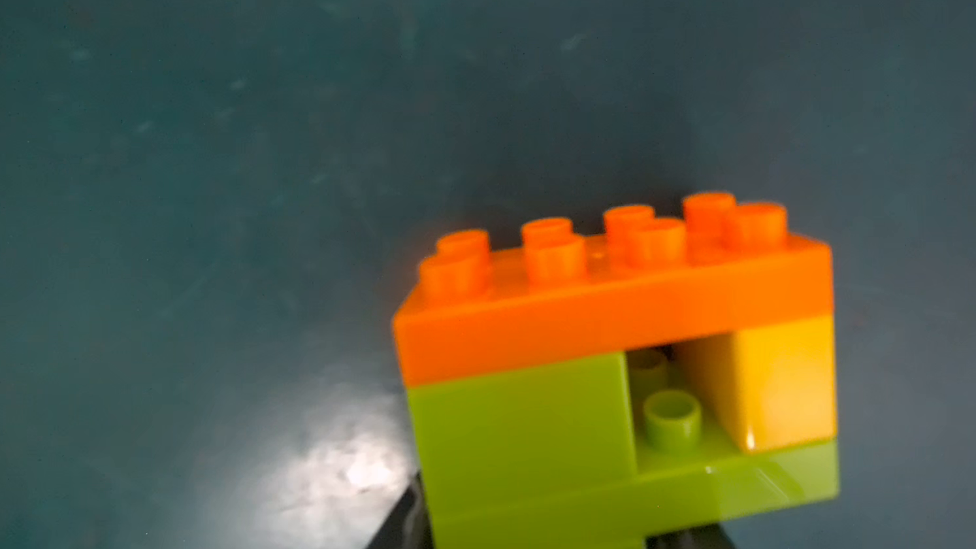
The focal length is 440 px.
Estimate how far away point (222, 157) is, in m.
0.09
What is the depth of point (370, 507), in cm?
10.1
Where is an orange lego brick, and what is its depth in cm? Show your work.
Location: (700, 285)
Edges: (395, 315), (824, 244)
Size in the image = sqrt((824 - 395)**2 + (315 - 244)**2) = 435 px
Actual size ~ 6.3 cm
Depth = focal length * actual size / size in the image = 440 * 6.3 / 435 = 6.4 cm
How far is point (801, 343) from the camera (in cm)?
6.5
